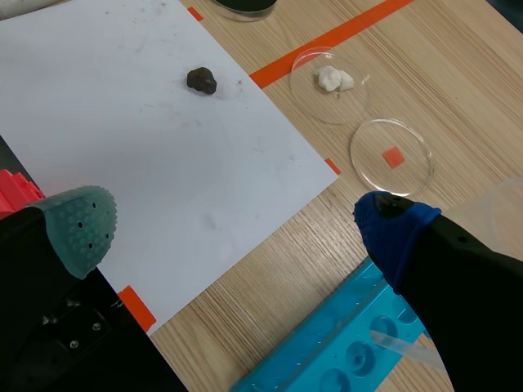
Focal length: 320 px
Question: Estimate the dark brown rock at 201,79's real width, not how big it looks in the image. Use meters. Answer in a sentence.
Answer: It's about 0.029 meters across.

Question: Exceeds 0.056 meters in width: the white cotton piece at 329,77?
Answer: No

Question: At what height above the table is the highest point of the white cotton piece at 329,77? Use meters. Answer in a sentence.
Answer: It reaches 0.016 meters.

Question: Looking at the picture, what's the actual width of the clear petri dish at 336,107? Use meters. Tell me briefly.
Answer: Probably around 0.093 meters.

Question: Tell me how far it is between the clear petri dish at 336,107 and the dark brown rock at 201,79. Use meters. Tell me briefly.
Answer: Somewhere around 0.141 meters.

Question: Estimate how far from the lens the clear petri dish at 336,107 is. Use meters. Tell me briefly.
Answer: Maybe 0.338 meters.

